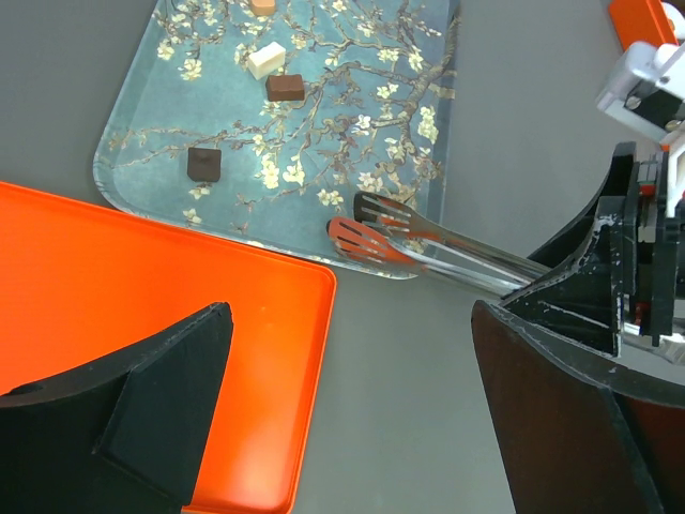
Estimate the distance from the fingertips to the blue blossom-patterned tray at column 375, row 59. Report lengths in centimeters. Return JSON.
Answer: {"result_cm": 38.3}
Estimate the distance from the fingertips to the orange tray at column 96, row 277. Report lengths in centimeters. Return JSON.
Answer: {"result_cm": 26.0}
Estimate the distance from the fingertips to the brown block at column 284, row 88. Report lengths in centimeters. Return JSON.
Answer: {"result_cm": 31.0}
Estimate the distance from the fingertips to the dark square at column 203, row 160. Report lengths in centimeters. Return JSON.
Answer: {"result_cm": 25.8}
